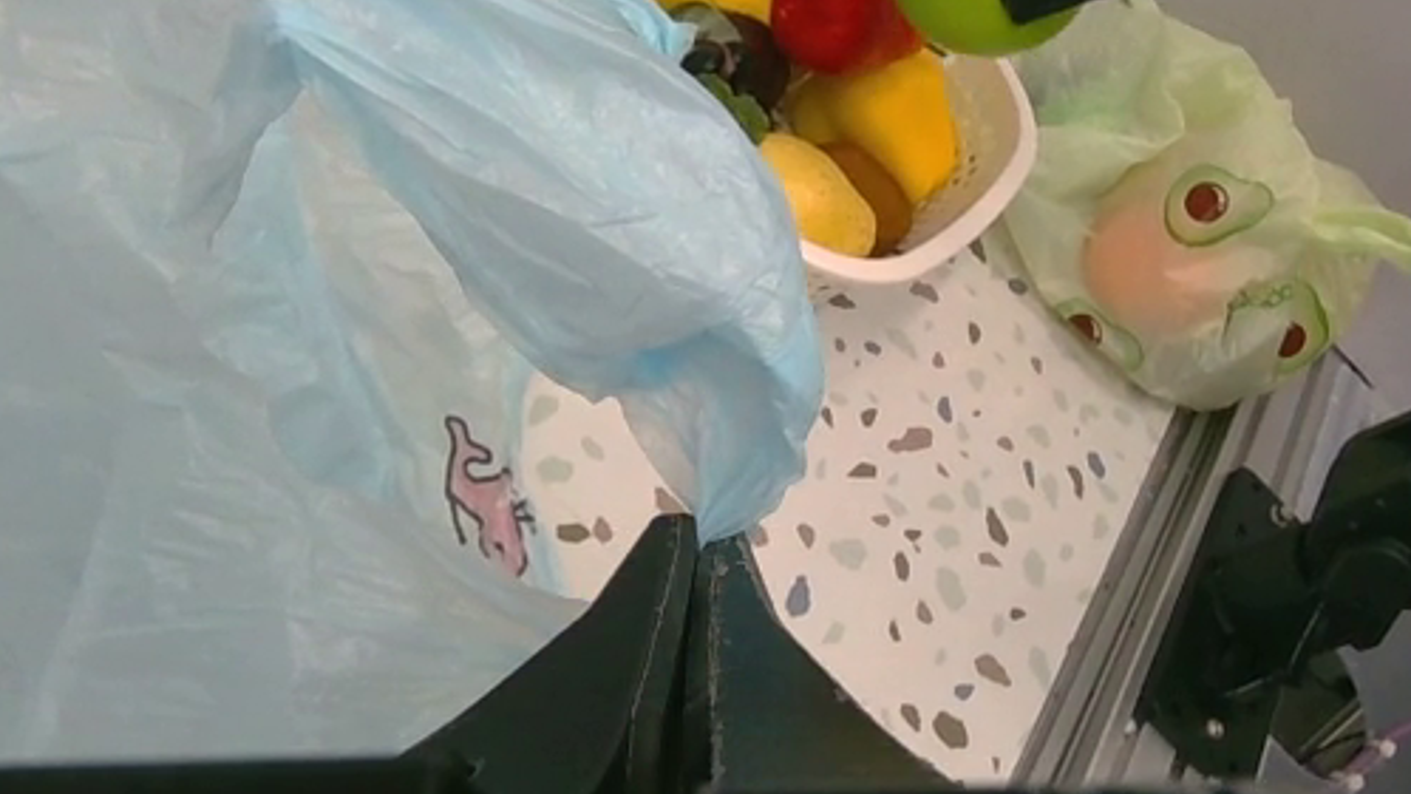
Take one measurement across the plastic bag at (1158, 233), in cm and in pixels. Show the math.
Physical size ~ 17.3 cm
Opposite edges: (1071, 324), (1286, 103)
Apparent size = sqrt((1286 - 1071)**2 + (324 - 103)**2) = 308 px
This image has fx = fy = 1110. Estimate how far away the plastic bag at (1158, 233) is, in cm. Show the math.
Distance = focal length * physical size / apparent size = 1110 * 17.3 / 308 = 62.3 cm
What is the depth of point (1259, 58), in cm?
71.9
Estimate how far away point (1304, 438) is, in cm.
72.2
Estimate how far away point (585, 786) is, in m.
0.066
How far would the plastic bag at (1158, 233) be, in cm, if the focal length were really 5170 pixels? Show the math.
Distance = focal length * physical size / apparent size = 5170 * 17.3 / 308 = 290.4 cm
